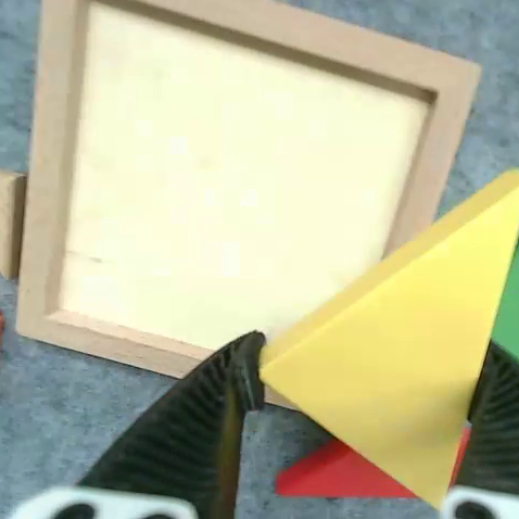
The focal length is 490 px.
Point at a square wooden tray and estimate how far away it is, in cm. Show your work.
Pixel: (238, 150)
Opposite edges: (31, 171), (436, 204)
Apparent size = √((436 - 31)² + (204 - 171)²) = 406 px
Actual size ≈ 12.2 cm
Depth = focal length · actual size / apparent size = 490 · 12.2 / 406 = 14.7 cm
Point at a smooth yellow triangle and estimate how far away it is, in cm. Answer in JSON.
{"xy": [380, 366], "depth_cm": 10.9}
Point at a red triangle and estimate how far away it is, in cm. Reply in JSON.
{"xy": [334, 470], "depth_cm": 16.7}
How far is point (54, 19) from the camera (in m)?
0.135
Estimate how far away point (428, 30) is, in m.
0.143
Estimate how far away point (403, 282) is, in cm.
9.8
